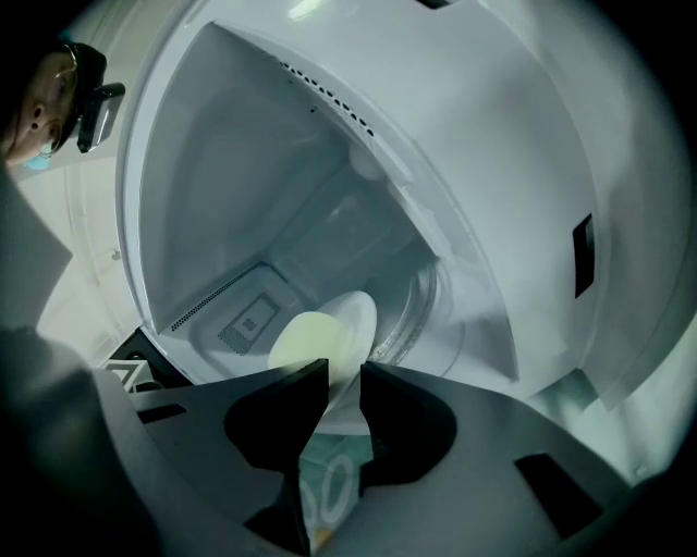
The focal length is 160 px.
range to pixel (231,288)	26.9 cm
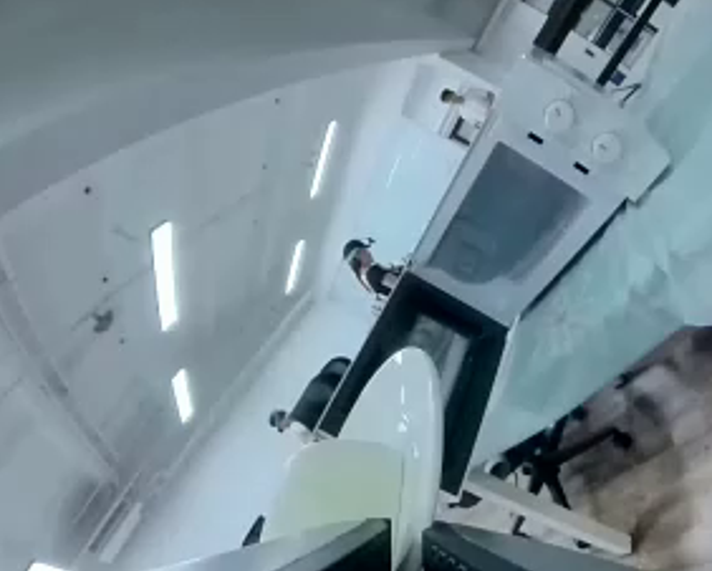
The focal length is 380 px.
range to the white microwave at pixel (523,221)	58.5 cm
